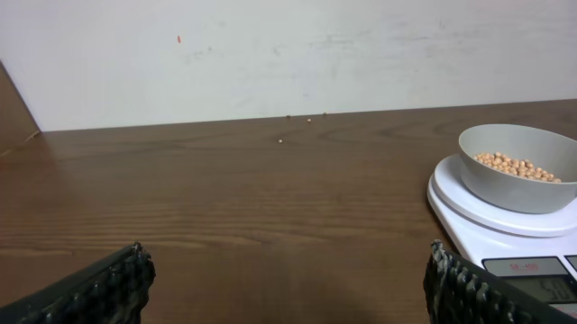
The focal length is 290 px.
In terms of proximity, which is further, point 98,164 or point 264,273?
point 98,164

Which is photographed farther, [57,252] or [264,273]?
[57,252]

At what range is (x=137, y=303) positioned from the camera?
92 mm

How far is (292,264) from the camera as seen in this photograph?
0.290 metres

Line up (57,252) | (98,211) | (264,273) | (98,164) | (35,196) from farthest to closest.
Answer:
(98,164)
(35,196)
(98,211)
(57,252)
(264,273)

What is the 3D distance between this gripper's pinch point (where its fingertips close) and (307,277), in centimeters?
19.6

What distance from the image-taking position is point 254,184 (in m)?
0.410

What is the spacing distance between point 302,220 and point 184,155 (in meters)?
0.258

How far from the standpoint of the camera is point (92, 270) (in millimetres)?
74

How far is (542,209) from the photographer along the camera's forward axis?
10.53 inches

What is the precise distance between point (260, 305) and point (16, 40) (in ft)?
2.112

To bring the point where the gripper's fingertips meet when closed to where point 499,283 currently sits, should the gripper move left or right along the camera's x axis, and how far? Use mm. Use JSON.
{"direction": "right", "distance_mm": 52}

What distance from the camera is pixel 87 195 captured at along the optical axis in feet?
1.336

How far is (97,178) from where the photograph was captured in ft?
1.461

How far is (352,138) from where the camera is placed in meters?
0.512

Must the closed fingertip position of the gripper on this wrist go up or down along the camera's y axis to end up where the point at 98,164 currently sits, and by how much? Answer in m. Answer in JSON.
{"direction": "up", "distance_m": 0.031}

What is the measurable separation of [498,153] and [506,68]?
33.4 cm

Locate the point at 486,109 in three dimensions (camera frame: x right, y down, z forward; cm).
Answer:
(39.6, -10.8, 58.7)

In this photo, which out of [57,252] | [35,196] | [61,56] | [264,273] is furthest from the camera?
[61,56]

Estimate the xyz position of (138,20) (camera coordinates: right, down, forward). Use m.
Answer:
(-0.269, -0.252, 0.512)

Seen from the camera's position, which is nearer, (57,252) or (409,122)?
(57,252)

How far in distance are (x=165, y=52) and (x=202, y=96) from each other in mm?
102

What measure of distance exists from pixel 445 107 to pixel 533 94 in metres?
0.179

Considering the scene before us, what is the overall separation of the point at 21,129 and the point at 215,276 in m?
0.581

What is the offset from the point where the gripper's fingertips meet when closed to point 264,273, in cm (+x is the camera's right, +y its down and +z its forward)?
(-2.4, 7.3, 18.7)

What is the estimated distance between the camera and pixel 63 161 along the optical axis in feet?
1.639

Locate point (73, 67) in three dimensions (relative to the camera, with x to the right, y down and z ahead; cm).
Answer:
(-41.3, -18.2, 55.1)
